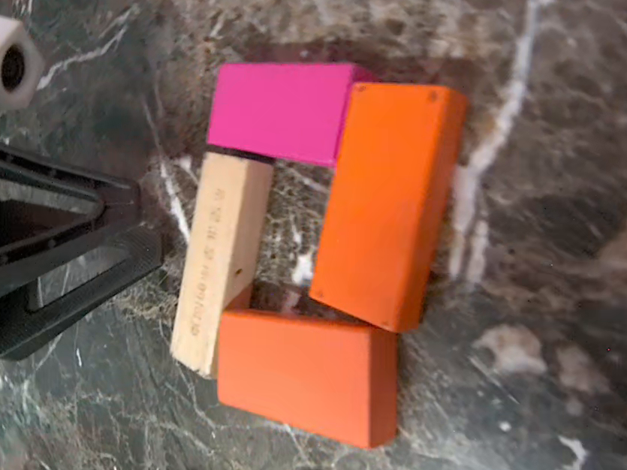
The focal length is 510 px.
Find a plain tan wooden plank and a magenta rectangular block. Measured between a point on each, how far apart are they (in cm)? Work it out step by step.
Plain tan wooden plank: pixel (221, 260), depth ≈ 17.9 cm
Magenta rectangular block: pixel (278, 111), depth ≈ 16.6 cm
Gap across the image ≈ 5.1 cm
Depth gap = 17.9 - 16.6 = 1.3 cm
Straight-line distance = sqrt(gap across the image^2 + depth gap^2) = sqrt(5.1^2 + 1.3^2) = 5.3 cm
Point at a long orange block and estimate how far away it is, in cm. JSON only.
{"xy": [389, 205], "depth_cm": 13.5}
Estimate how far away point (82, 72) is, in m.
0.303
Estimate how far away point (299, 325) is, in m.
0.152
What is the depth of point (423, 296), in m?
0.140
